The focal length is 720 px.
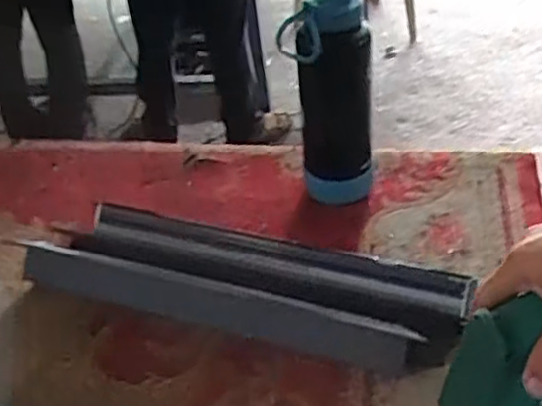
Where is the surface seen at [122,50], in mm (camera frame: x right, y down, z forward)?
(-492, -504, 2373)

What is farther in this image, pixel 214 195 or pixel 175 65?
pixel 175 65

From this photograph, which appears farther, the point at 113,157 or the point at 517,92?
the point at 517,92

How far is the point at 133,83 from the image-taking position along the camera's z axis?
257.7cm

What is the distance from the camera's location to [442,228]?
90.2cm

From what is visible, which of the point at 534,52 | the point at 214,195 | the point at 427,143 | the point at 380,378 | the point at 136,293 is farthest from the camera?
the point at 534,52

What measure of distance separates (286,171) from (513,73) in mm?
1743

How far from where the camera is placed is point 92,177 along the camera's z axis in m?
1.035

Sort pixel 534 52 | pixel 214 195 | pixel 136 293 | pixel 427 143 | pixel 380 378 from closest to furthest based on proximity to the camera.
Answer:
pixel 380 378, pixel 136 293, pixel 214 195, pixel 427 143, pixel 534 52

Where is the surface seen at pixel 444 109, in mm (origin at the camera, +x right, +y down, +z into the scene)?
(583, -315, 2414)

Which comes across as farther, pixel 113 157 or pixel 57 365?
pixel 113 157

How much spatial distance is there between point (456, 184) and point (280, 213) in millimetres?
238

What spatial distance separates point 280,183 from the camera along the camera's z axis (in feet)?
3.302

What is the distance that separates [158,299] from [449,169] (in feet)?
1.413

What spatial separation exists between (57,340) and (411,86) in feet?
6.508

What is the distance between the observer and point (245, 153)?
1.038 m

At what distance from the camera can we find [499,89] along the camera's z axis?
8.070 ft

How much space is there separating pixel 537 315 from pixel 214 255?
1.463 feet

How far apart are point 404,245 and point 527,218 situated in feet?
0.539

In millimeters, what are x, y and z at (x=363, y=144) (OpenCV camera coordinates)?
(132, -84, 1025)

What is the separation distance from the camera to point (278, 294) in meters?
0.791

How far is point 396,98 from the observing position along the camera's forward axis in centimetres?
252.8

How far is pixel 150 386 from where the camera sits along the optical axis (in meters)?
0.775
